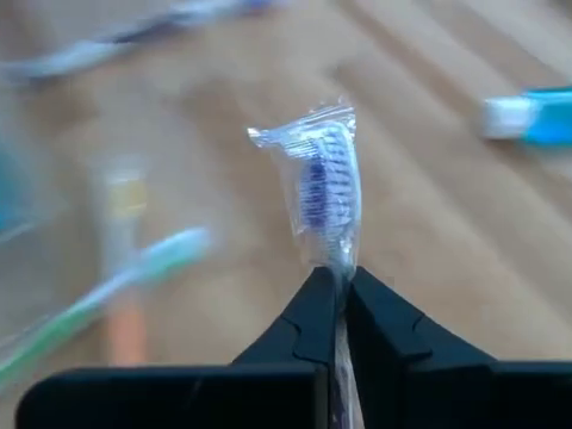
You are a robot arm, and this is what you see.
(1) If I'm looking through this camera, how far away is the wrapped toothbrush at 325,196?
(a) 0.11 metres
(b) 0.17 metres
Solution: (a)
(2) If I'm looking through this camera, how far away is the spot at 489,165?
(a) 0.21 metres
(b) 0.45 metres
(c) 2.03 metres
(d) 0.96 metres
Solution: (a)
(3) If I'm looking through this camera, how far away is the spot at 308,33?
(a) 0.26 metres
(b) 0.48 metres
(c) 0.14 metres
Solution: (a)
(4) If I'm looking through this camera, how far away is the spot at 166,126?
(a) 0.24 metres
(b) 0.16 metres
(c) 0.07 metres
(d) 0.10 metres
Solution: (a)
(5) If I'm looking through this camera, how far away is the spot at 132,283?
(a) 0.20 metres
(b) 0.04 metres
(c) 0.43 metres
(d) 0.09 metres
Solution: (a)
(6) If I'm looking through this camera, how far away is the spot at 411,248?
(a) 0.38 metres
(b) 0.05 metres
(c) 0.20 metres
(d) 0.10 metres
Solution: (c)
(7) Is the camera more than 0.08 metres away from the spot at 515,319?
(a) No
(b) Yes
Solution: (b)
